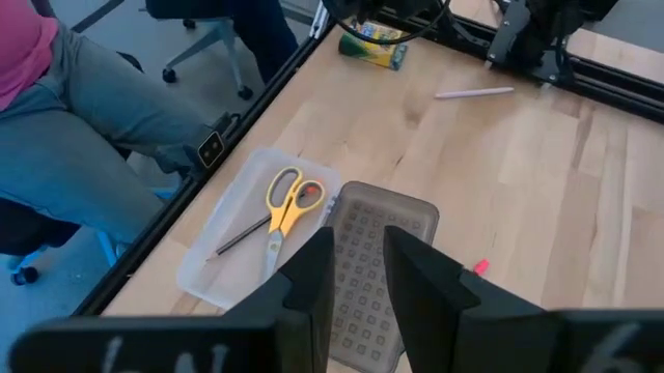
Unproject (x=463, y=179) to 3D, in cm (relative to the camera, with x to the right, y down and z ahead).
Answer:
(20.2, -1.0, 50.8)

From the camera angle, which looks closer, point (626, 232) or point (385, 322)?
point (385, 322)

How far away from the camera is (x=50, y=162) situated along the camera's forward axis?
602 millimetres

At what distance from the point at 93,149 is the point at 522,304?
0.778 metres

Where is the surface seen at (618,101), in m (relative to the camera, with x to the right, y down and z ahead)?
(0.506, -0.149, 0.581)

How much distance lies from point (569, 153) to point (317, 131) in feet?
1.334

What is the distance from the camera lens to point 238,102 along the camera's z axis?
1666 millimetres

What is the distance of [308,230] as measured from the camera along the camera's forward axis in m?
0.457

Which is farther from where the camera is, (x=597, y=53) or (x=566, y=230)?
(x=597, y=53)

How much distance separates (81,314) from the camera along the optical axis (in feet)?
1.313

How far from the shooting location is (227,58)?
1.816m

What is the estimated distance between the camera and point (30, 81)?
598 mm

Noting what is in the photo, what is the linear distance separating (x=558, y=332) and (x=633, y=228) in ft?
1.974

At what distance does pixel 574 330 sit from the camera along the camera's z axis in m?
0.036

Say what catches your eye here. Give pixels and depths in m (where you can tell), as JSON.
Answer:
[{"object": "lid", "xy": [365, 274], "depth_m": 0.429}, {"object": "dark pencil", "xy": [245, 234], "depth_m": 0.451}, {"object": "clear case", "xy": [213, 271]}, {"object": "scissors", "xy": [285, 203], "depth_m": 0.465}, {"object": "pale pencil", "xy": [474, 93], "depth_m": 0.587}]

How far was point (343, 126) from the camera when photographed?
549mm

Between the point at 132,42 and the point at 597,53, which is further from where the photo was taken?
the point at 132,42

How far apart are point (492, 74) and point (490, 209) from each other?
0.284 m
